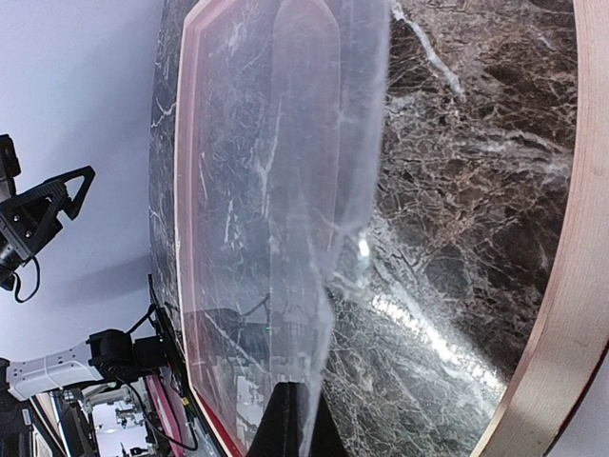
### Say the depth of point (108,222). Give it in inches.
23.9 in.

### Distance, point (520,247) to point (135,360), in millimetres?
It's about 605 mm.

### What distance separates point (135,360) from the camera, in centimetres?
Estimated at 51.0 cm.

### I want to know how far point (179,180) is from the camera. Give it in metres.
0.328 m from the camera.

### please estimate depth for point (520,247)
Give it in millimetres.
76 mm.

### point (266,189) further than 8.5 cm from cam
Yes.

